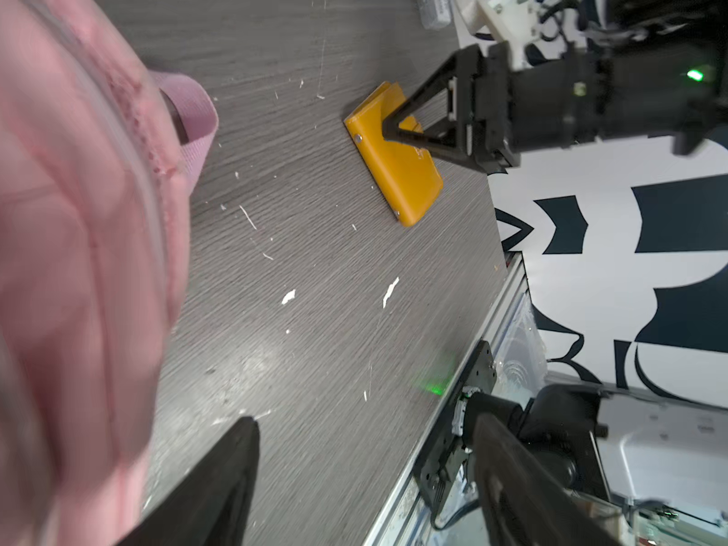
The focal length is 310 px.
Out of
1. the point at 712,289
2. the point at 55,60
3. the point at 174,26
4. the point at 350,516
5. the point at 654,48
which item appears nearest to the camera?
the point at 55,60

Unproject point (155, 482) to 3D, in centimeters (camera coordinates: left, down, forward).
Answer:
(10.6, 9.9, 15.8)

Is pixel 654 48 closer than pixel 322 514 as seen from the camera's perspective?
Yes

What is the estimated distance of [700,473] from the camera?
22.9 cm

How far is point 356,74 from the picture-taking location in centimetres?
25.9

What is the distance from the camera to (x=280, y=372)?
20.9cm

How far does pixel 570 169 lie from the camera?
1.487ft

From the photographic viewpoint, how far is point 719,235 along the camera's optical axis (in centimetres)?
39.2

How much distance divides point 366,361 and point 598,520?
22.4cm

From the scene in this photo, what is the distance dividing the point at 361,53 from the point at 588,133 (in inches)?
7.48

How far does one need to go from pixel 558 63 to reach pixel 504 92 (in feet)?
0.13

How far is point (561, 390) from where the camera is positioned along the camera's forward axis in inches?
11.90

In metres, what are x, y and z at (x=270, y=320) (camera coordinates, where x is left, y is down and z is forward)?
(0.062, 0.029, 0.203)

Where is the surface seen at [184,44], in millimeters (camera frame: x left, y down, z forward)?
(99, -118, 163)

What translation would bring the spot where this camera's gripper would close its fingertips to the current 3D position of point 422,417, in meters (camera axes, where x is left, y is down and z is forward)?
(-0.064, 0.098, 0.240)

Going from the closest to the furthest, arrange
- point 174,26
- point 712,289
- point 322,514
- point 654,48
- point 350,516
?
point 174,26
point 654,48
point 322,514
point 350,516
point 712,289

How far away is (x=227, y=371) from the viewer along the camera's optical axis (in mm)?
183

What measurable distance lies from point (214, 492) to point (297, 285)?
6.06 inches

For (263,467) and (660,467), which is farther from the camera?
(660,467)

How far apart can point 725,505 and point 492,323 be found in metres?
0.27

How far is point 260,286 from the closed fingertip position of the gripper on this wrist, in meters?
0.13

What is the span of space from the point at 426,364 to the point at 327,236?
18.6cm

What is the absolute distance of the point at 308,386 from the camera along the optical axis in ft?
0.74

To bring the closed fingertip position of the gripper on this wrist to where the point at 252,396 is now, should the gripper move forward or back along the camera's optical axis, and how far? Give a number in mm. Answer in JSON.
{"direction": "forward", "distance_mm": 99}

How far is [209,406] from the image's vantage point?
0.577 feet

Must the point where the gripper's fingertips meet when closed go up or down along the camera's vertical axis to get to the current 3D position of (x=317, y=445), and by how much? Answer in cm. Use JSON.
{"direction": "down", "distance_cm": 7.3}

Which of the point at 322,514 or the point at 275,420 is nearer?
the point at 275,420
